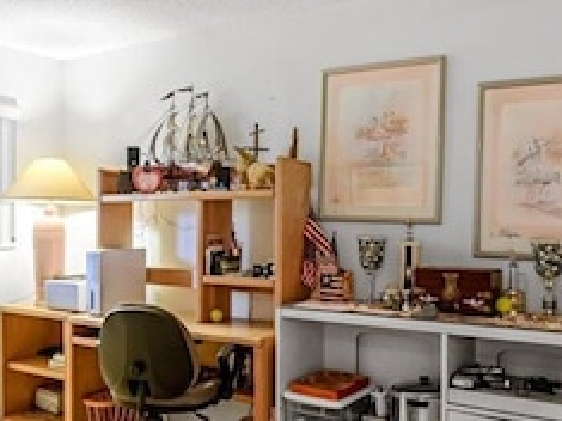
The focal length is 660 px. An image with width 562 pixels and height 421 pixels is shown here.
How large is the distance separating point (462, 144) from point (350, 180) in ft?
1.86

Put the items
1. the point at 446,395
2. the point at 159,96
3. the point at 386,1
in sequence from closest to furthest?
the point at 446,395 → the point at 386,1 → the point at 159,96

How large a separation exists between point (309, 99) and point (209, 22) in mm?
799

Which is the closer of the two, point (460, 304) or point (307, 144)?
point (460, 304)

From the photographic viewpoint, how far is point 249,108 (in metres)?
3.78

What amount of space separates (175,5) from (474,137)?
5.47 ft

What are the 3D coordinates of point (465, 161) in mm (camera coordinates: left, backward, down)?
(-828, -3186, -223)

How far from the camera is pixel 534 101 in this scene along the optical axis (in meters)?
3.03

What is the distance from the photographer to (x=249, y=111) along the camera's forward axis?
378 cm

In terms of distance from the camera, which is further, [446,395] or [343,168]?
[343,168]

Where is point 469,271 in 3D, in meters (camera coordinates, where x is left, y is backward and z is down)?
(-0.79, -2.95, 0.26)

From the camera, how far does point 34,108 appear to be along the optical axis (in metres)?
4.33

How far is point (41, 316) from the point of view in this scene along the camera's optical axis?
151 inches

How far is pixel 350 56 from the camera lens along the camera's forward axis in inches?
138

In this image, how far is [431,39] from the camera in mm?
3289

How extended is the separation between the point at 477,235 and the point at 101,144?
2464mm

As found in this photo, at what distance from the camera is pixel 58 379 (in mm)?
3789

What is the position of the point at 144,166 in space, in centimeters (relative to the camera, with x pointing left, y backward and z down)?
(80, -376, -25)

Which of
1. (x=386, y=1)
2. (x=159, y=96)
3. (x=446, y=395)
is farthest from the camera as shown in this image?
(x=159, y=96)

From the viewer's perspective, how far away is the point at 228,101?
3849mm

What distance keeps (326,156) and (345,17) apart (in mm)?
722

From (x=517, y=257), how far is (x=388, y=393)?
0.83 metres
